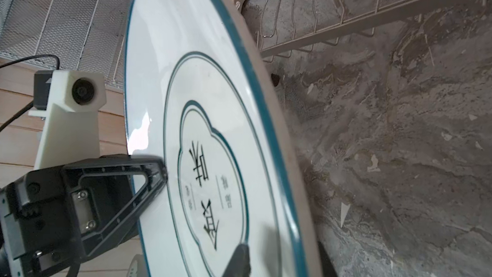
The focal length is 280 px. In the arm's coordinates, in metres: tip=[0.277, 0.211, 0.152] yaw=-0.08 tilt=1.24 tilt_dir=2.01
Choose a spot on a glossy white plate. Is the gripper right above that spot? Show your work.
Glossy white plate: at (203, 116)
Spot straight below the gripper: (467, 257)
Gap right in the image ≈ -0.032 m
Gap up in the image ≈ 0.058 m
Image right, in the arm's axes = (cos(yaw), sin(yaw)) = (cos(-0.08), sin(-0.08)) = (0.997, -0.080)
Image up, in the arm's axes = (-sin(yaw), cos(yaw)) = (0.080, 0.997)
Move = gap right × image right + gap up × image up = -0.032 × (0.997, -0.080) + 0.058 × (0.080, 0.997) = (-0.027, 0.060) m
Target = tip + move = (0.277, 0.211) + (-0.027, 0.060) = (0.250, 0.271) m
Length of the move = √((-0.027)² + 0.060²) = 0.066 m
Lined up (within 0.02 m)? 0.066 ≥ 0.02, so no
